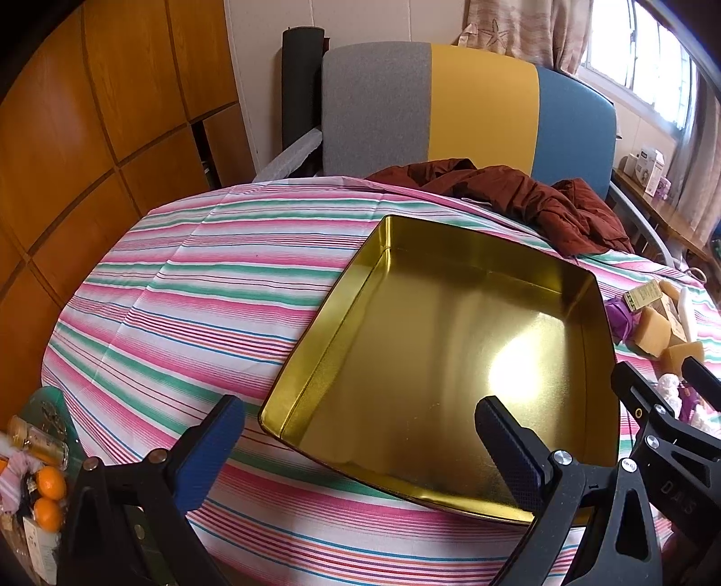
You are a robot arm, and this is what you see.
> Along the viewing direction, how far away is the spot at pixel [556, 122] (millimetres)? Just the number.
582
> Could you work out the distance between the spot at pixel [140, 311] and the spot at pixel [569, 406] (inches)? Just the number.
22.2
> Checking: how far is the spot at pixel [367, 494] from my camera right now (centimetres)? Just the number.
18.6
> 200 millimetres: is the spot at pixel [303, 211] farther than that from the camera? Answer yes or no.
yes
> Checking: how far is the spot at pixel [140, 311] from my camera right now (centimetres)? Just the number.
32.7
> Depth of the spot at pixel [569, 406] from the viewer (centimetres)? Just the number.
20.3
